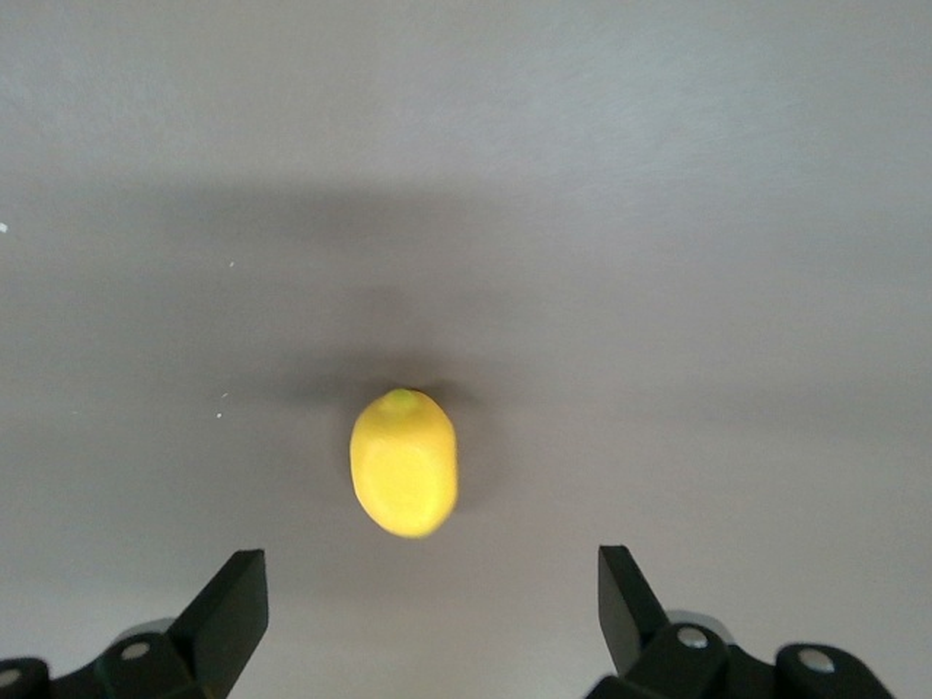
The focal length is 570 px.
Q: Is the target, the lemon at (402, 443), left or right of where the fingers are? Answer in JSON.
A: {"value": "left"}
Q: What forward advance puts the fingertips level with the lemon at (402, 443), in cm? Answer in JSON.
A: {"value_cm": 14.0}
